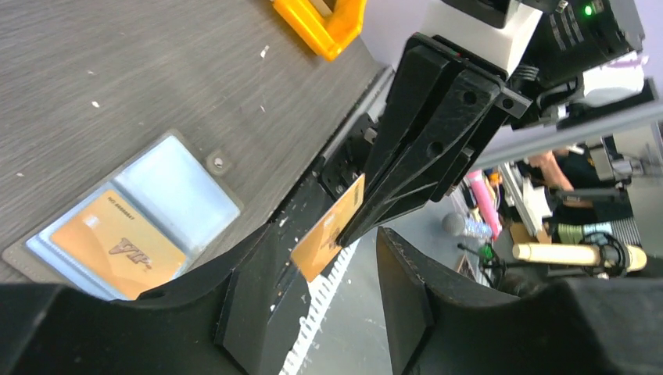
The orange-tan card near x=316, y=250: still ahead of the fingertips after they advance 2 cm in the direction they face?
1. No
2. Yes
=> 1.
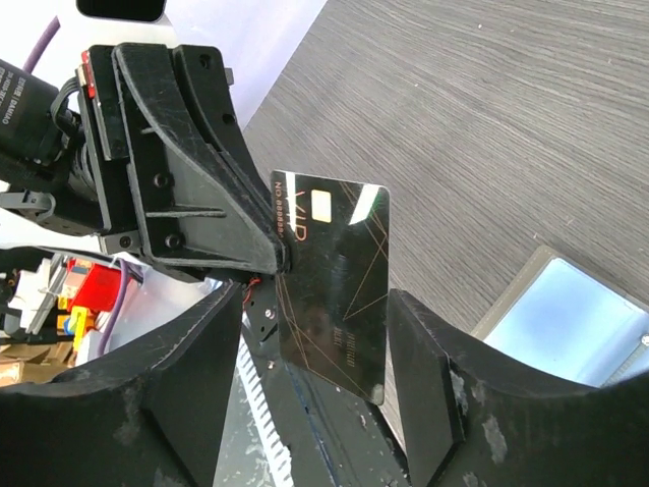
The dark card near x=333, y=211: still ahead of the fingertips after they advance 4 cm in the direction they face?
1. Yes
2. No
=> 2.
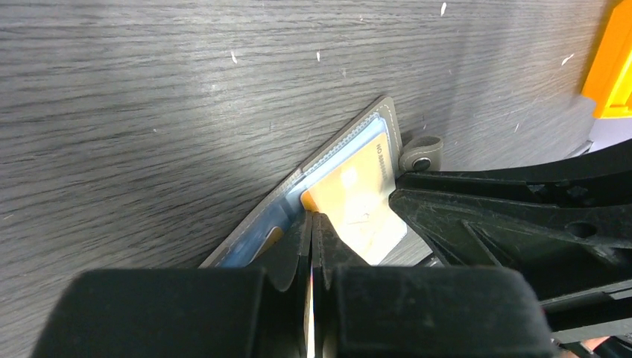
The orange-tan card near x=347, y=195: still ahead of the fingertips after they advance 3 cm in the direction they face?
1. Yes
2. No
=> 2.
